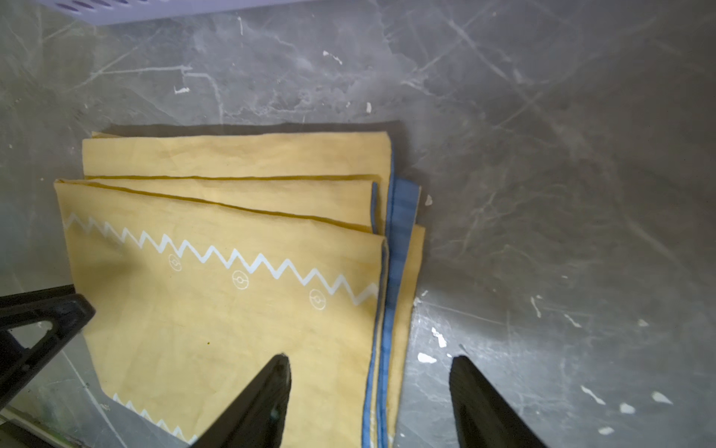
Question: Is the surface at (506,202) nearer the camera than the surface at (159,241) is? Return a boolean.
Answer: true

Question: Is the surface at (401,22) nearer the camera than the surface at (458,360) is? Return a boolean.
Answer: false

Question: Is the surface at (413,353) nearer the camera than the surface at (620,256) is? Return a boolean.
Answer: false

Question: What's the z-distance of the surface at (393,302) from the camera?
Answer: The range from the camera to the surface at (393,302) is 13.0 cm.

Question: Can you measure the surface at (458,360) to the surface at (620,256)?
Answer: As the crow flies, the surface at (458,360) to the surface at (620,256) is 8.5 cm.

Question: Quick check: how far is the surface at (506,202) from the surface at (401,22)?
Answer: Measured point to point, the surface at (506,202) and the surface at (401,22) are 9.3 cm apart.

